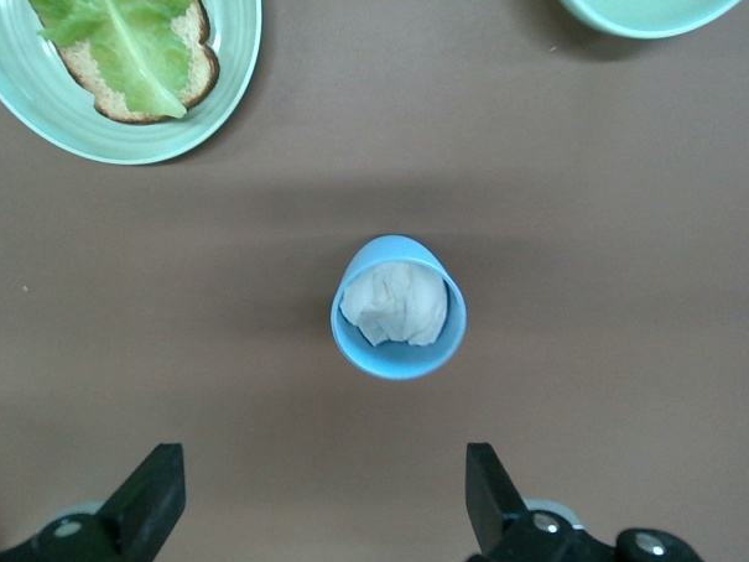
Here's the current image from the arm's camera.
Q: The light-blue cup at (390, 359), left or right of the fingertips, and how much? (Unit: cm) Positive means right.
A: 3.2
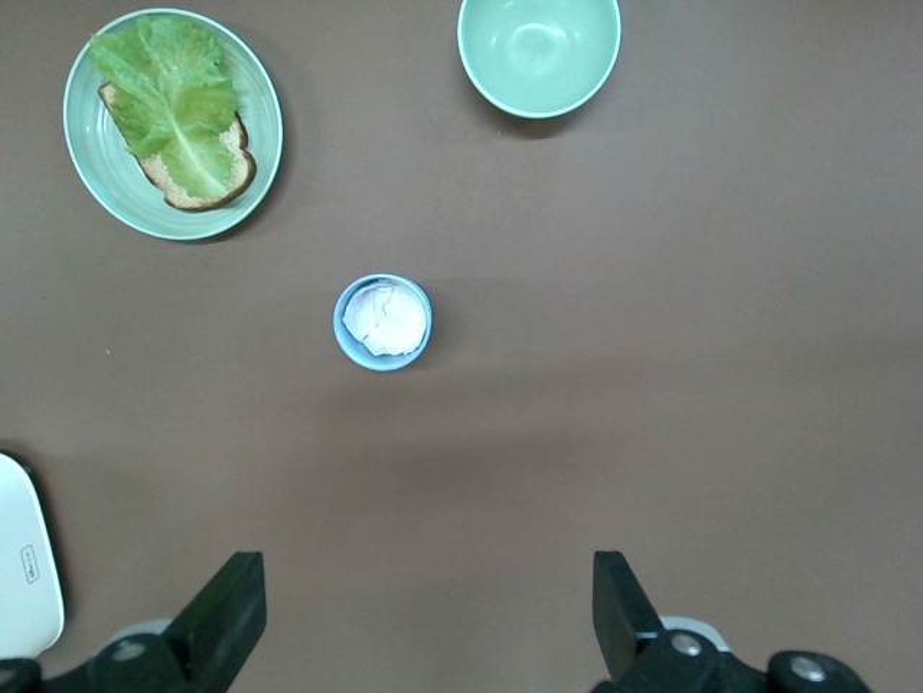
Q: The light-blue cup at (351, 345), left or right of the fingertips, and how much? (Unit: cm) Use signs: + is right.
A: -9.2
